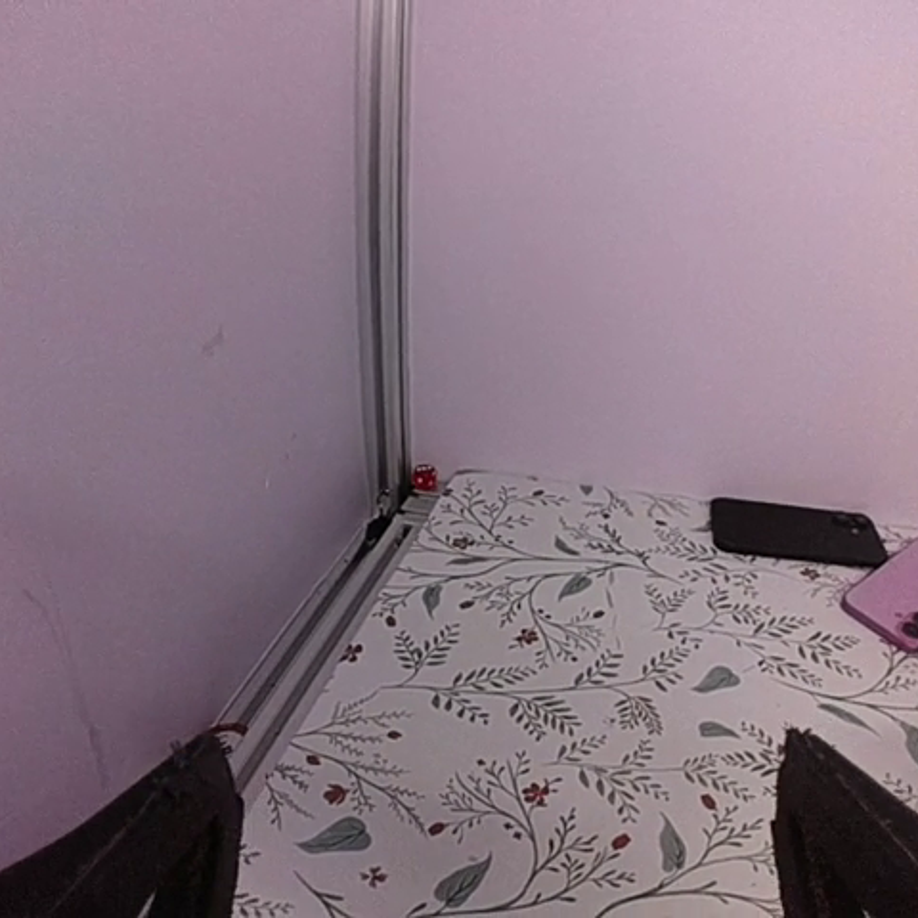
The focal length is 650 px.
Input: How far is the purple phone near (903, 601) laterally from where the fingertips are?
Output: Right: 28.3cm
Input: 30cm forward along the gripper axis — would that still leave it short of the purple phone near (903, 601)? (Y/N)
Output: N
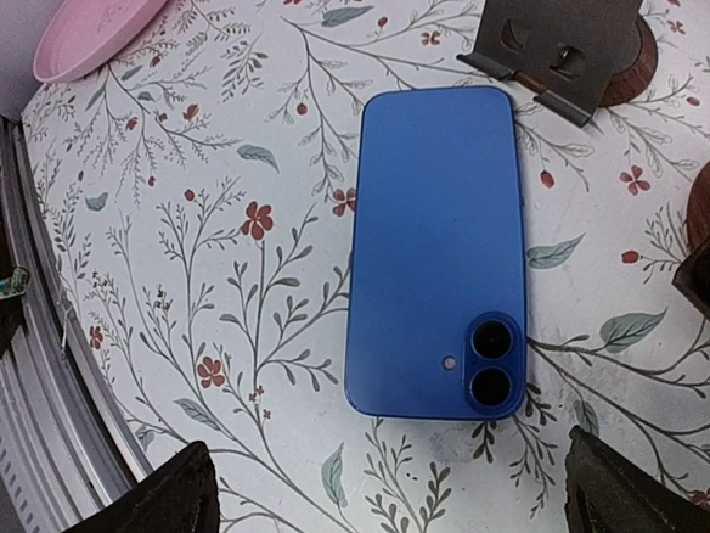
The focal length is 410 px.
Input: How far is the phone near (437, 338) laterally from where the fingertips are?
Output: Right: 1.9cm
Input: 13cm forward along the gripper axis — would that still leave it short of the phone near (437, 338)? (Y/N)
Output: N
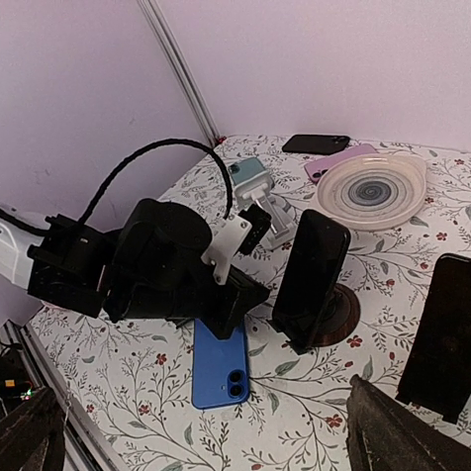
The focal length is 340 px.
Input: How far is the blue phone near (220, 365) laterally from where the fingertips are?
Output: Right: 2.4cm
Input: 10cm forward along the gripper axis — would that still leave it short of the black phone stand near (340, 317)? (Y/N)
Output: Y
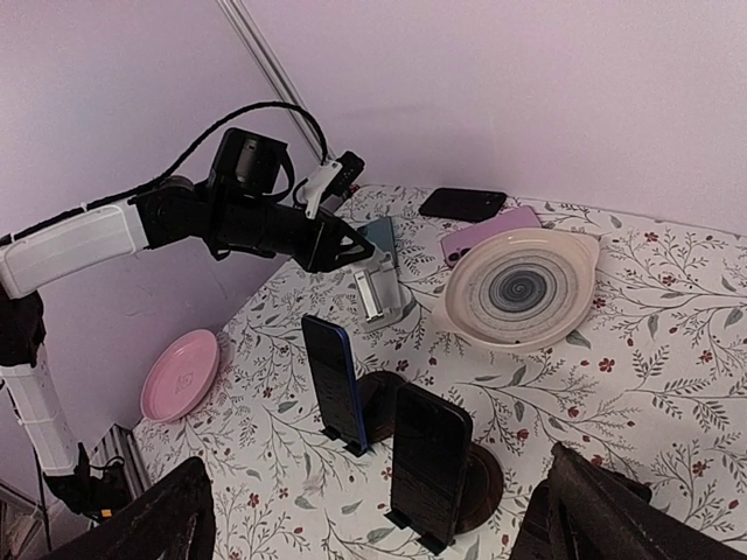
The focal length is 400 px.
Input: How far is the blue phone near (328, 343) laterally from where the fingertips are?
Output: Left: 4.4cm
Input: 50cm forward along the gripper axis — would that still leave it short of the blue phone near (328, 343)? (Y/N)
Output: N
